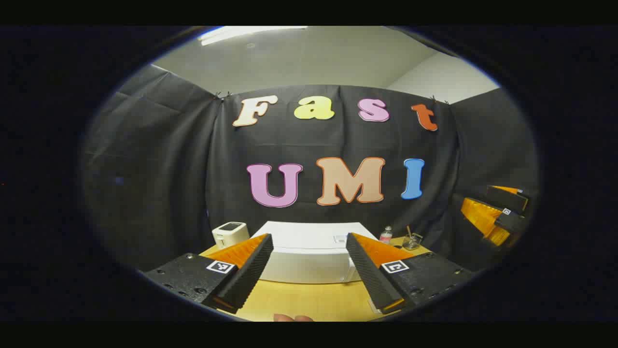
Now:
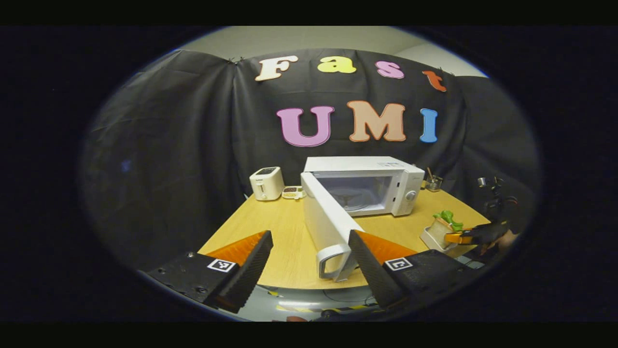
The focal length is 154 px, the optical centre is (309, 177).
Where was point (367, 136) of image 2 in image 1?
[337, 199]
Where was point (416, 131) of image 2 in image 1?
[397, 188]
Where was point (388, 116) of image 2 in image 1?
[363, 174]
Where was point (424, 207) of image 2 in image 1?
hidden
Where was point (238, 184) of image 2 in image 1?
[209, 232]
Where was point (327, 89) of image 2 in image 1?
[299, 141]
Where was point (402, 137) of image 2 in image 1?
[379, 197]
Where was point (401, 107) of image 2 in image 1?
[381, 161]
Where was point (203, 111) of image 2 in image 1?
[180, 157]
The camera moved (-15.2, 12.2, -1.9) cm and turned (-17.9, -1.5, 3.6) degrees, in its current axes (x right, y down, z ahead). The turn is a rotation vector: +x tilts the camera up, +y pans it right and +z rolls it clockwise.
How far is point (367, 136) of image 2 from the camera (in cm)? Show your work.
Match in image 1: (337, 199)
Lens distortion: too large to triangulate
Depth ≈ 77.1 cm
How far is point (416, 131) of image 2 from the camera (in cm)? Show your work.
Match in image 1: (397, 188)
Lens distortion: too large to triangulate
Depth ≈ 74.0 cm
